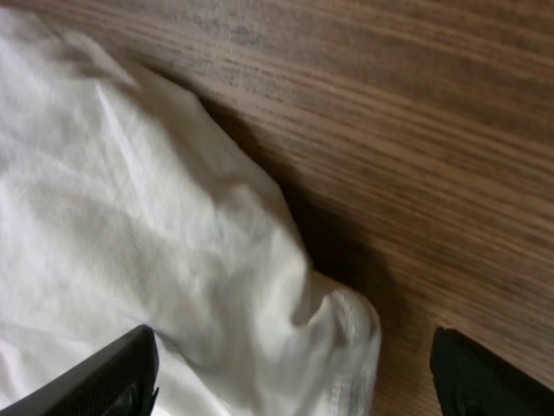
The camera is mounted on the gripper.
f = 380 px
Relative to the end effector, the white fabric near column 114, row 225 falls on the left.
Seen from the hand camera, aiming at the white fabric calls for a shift up.
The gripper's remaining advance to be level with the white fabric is 0.012 m.
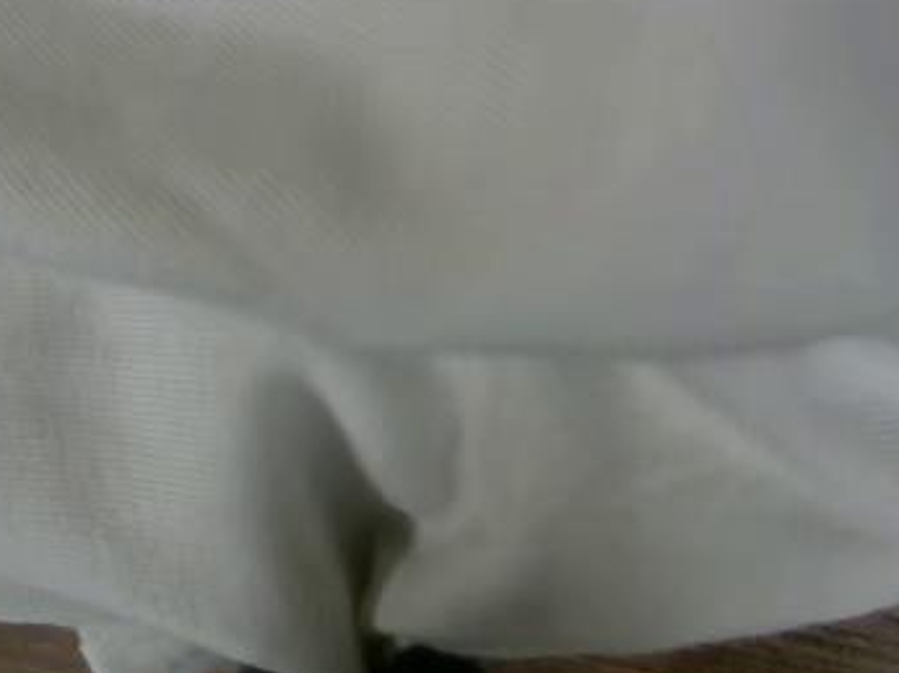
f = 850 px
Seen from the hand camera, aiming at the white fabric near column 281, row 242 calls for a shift up.
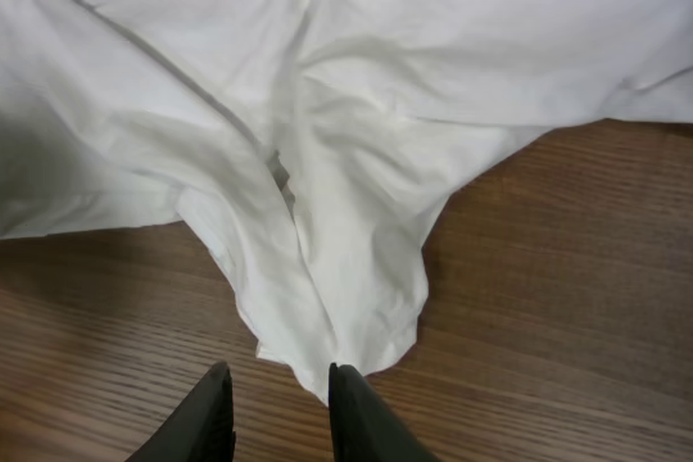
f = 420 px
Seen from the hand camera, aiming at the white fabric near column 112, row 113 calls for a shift up.
